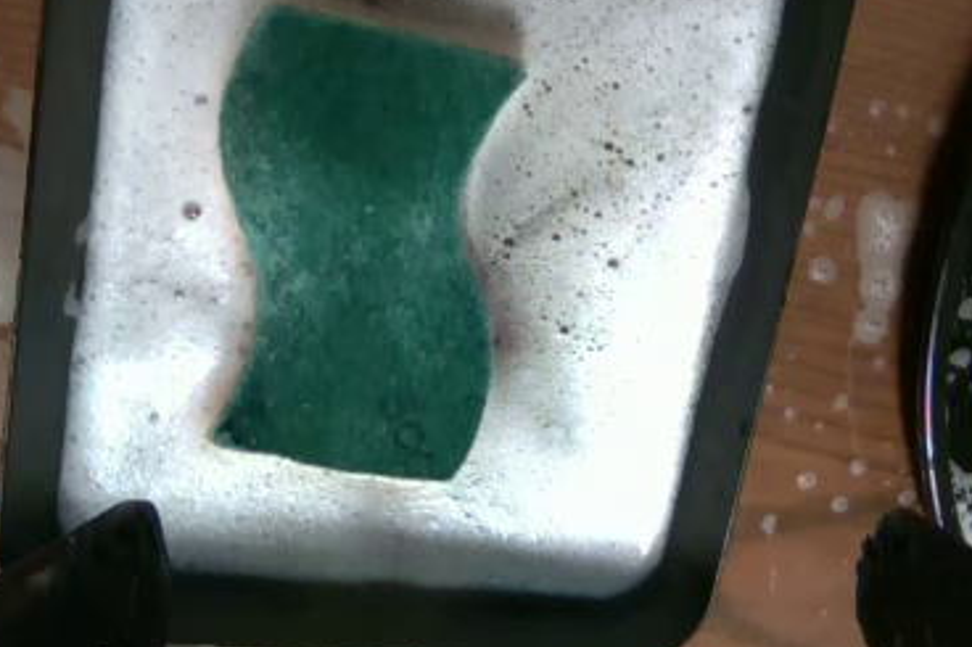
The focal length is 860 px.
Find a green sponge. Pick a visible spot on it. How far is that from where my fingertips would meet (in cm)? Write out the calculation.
Where the fingertips would meet: pixel (506, 553), depth ~ 9.5 cm
Green sponge: pixel (363, 236), depth ~ 21.9 cm
Forward = object depth - fingertip depth = 21.9 - 9.5 = 12.4 cm
Right of the fingertips ~ -3.8 cm
Down from the fingertips ~ -3.7 cm
Distance = sqrt(forward**2 + right**2 + down**2) = sqrt(12.4**2 + (-3.8)**2 + (-3.7)**2) = 13.5 cm
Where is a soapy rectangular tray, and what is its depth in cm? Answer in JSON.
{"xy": [645, 223], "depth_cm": 24.8}
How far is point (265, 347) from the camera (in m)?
0.22
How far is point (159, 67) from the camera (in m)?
0.22
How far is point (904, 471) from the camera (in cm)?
29.4
